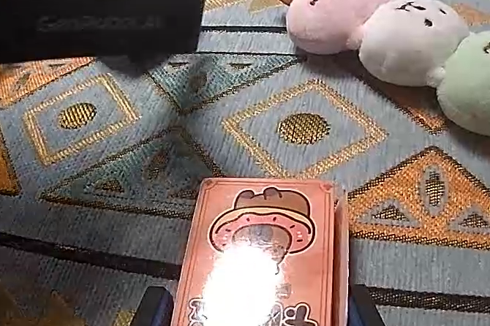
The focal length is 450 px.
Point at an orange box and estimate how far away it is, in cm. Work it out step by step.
Position in the image: (261, 310)
Opposite edges: (179, 280), (348, 287)
Span in pixels = √((348 − 179)² + (287 − 280)²) = 169 px
True span ≈ 4.3 cm
Depth = focal length × true span ÷ span in pixels = 450 × 4.3 ÷ 169 = 11.4 cm
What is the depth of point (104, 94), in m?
0.196
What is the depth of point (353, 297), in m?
0.109
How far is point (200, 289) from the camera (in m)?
0.112
